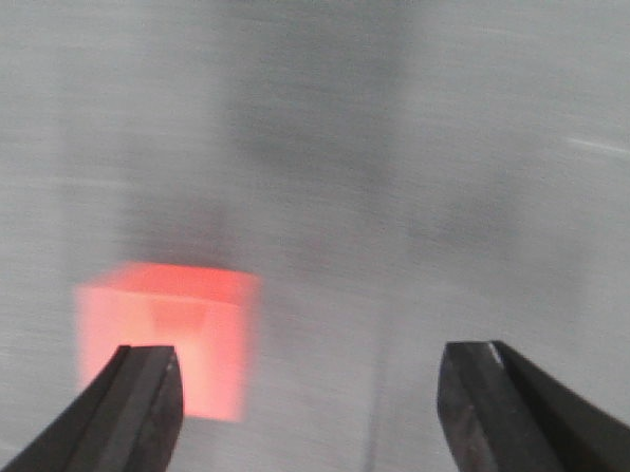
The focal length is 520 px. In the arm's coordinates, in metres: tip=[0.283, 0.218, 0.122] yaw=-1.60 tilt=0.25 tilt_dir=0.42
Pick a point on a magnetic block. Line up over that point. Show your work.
Magnetic block: pixel (196, 310)
Going straight down, the gripper lands at: (323, 285)
Offset right in the picture ≈ -0.040 m
Offset up in the picture ≈ -0.003 m
Picture right, in the arm's axes = (cos(yaw), sin(yaw)) = (cos(-1.60), sin(-1.60)) = (-0.029, -1.000)
Picture up, in the arm's axes = (-sin(yaw), cos(yaw)) = (1.000, -0.029)
Move = offset right · picture right + offset up · picture up = -0.040 · (-0.029, -1.000) + (-0.003) · (1.000, -0.029) = (-0.002, 0.040) m
Target = tip + move = (0.283, 0.218) + (-0.002, 0.040) = (0.281, 0.258) m
Length of the move = √((-0.002)² + 0.040²) = 0.040 m
Lined up to begin with (within 0.02 m)? 0.040 ≥ 0.02, so no
